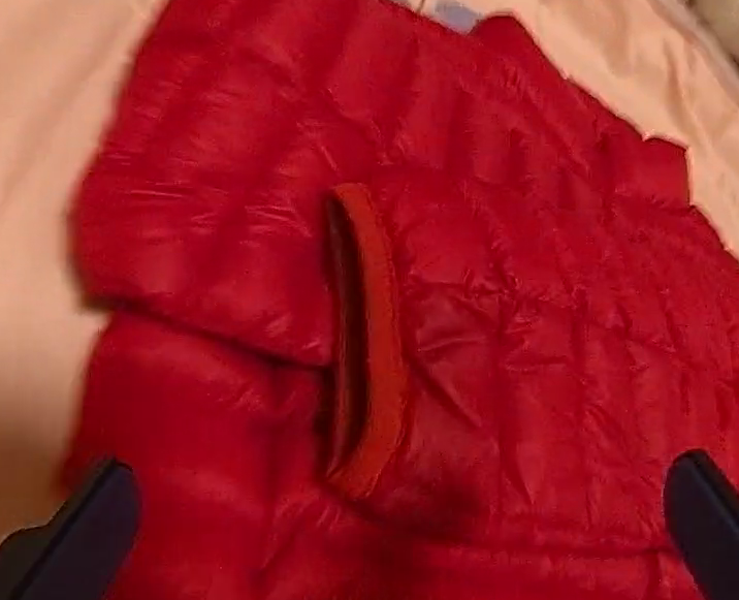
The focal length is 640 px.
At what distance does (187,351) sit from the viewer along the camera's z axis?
17.1cm

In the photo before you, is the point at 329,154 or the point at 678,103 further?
the point at 678,103

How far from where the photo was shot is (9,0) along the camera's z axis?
0.207 metres

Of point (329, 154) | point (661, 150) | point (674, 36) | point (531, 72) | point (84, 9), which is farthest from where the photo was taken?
point (674, 36)

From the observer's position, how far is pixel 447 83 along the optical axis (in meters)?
0.260

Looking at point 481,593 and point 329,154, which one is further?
point 329,154

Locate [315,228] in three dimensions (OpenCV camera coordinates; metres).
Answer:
(-0.017, -0.022, 0.192)

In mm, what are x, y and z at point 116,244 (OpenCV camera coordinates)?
(-70, -15, 165)

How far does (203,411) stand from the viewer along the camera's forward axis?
6.48 inches

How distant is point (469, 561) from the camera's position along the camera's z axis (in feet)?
0.593

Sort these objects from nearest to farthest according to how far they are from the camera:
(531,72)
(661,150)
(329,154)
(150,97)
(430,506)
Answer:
(430,506) < (150,97) < (329,154) < (531,72) < (661,150)

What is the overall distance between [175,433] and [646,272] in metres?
0.194

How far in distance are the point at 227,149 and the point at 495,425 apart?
0.112 metres

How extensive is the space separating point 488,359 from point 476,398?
13mm

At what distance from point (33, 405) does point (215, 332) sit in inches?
2.25

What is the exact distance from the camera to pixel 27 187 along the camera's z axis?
18.4cm

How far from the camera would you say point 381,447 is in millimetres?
155

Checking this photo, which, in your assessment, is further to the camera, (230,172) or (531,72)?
(531,72)

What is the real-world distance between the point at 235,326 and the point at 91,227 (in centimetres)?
5.0

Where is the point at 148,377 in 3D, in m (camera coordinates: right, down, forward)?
(-0.060, 0.021, 0.163)

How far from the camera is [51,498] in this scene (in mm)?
150

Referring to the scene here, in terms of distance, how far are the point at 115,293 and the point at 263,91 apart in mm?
79

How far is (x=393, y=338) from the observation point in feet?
0.551
